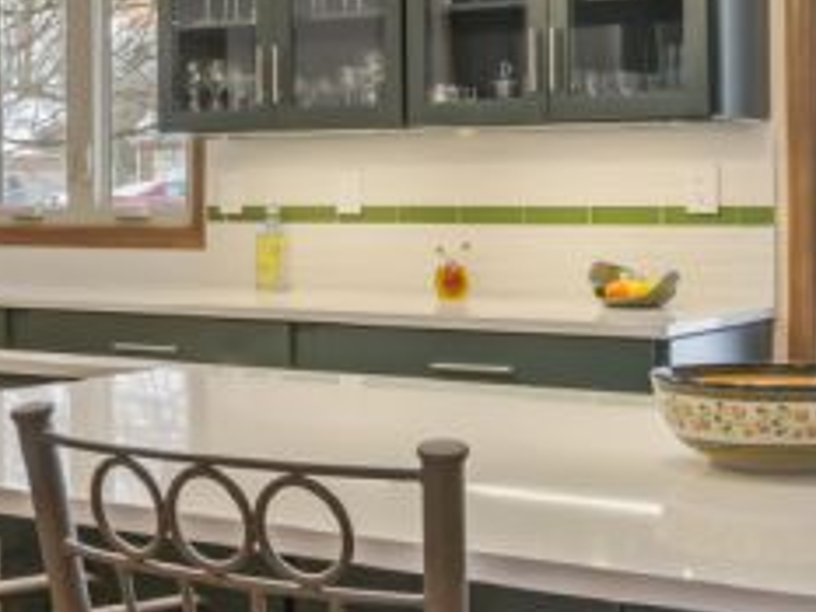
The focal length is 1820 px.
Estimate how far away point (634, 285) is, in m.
4.289
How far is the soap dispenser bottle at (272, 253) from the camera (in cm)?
536.3
